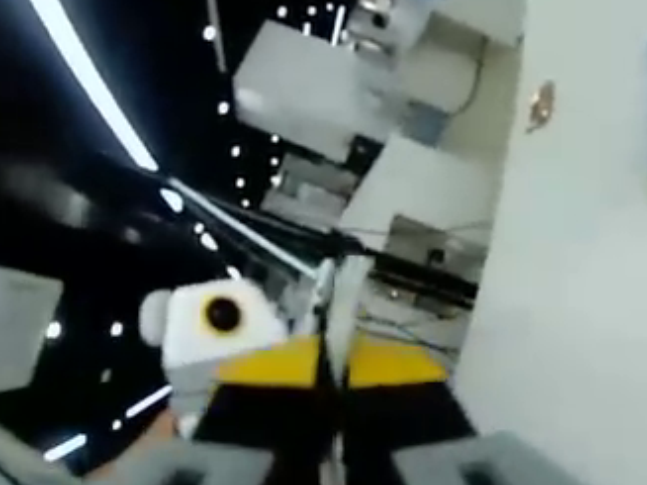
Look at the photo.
Work out how far point (x=521, y=290) is from the camera's viewpoint.
1.3 feet.
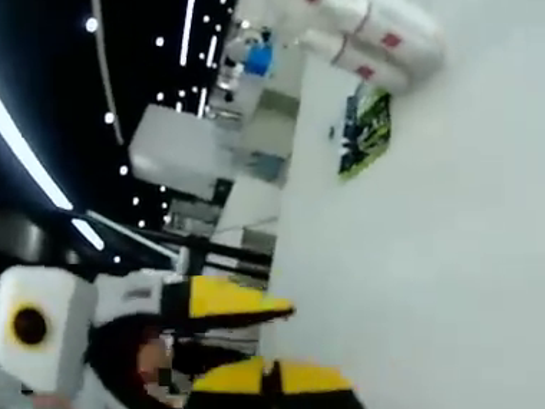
Work out how far point (x=155, y=312) is from the camera's viewpoint.
0.5 feet.
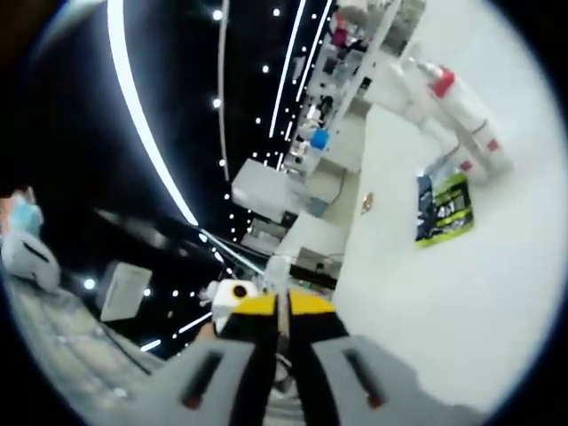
Work out how far point (x=407, y=214) is from the camera's viewpoint.
1.0 feet.
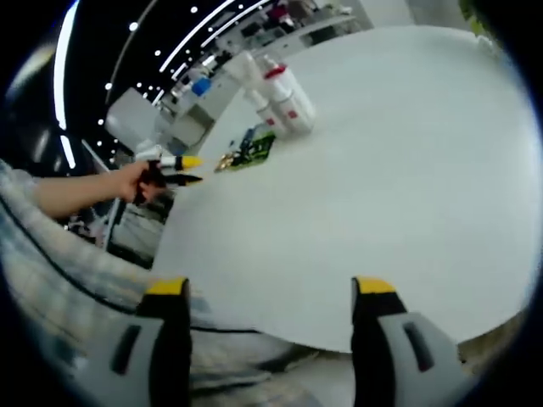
Work out how far point (x=292, y=302) is from the camera's viewpoint.
0.6 feet.
